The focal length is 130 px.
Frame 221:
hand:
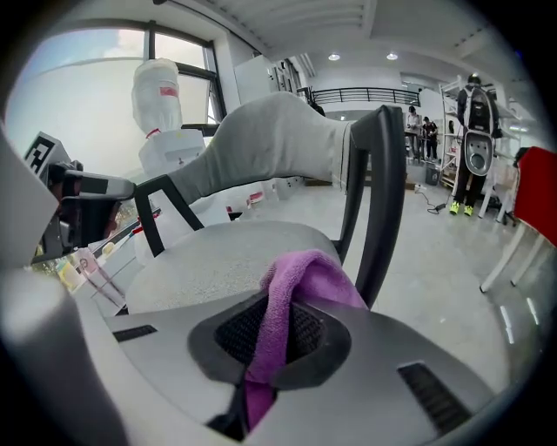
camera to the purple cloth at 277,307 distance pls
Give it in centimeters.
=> 9.0 centimeters.
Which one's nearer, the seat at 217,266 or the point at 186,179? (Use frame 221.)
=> The seat at 217,266.
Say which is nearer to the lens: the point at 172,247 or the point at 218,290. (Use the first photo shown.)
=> The point at 218,290.
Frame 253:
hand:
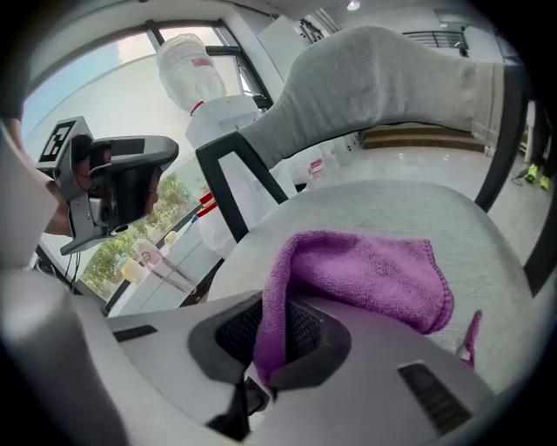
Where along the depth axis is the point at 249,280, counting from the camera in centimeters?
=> 17.4 centimeters.
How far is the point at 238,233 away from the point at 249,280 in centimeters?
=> 13.1 centimeters.
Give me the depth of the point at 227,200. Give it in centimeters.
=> 25.6 centimeters.
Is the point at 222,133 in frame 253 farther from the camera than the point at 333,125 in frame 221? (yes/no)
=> Yes.
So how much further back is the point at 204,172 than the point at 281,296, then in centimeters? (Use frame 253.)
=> 12.9 centimeters.
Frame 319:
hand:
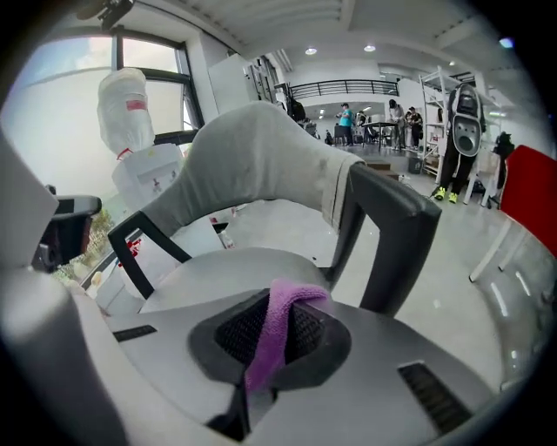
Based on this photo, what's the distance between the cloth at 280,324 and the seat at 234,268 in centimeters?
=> 23.6 centimeters.
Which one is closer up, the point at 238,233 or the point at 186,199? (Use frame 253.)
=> The point at 238,233.
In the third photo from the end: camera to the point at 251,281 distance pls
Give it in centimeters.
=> 18.4 centimeters.
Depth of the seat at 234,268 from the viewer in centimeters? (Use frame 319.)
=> 29.7 centimeters.
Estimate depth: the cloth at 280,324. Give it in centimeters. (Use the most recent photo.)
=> 8.5 centimeters.
